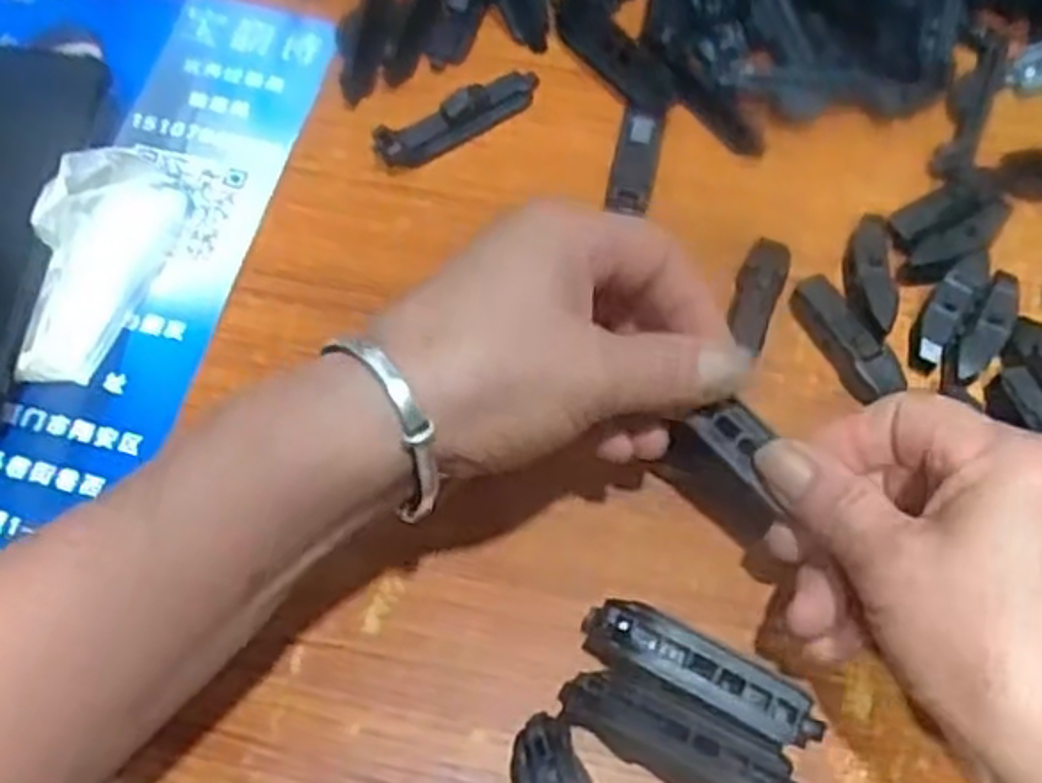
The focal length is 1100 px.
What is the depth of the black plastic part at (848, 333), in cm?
40.5
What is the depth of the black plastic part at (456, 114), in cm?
44.6
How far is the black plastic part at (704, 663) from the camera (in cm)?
34.7
